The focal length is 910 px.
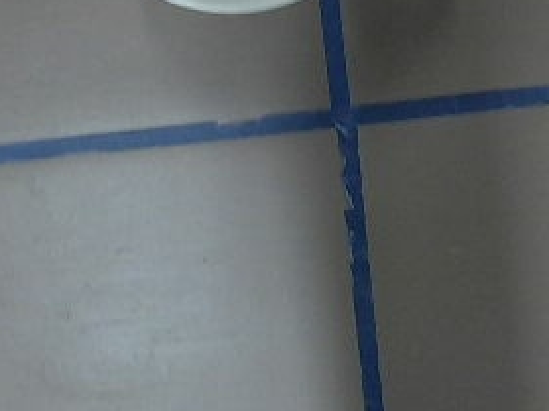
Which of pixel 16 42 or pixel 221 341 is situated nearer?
pixel 16 42

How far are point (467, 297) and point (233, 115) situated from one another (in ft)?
0.501

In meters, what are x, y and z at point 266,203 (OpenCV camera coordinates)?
(-0.004, -0.001, 0.462)

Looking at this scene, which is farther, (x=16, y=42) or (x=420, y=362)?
(x=420, y=362)

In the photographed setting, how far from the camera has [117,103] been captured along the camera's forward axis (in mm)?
451

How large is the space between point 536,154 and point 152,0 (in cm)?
20.5

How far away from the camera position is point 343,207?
0.463 meters

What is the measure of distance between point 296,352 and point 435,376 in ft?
0.243

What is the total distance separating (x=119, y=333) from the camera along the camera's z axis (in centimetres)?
47.6

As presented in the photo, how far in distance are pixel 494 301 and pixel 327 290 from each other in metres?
0.086

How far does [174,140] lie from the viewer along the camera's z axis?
45.5 centimetres

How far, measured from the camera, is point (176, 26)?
0.444 meters

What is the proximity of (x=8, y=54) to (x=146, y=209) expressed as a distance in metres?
0.102

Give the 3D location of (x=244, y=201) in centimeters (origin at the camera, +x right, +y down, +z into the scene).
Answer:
(-1.5, -0.2, 46.2)

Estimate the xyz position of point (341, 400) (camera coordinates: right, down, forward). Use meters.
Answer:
(0.035, 0.102, 0.484)

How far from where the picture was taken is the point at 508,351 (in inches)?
18.88

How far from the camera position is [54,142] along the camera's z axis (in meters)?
0.454

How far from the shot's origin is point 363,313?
0.475 m

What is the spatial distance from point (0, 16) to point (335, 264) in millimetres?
207

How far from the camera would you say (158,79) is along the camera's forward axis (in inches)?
17.67
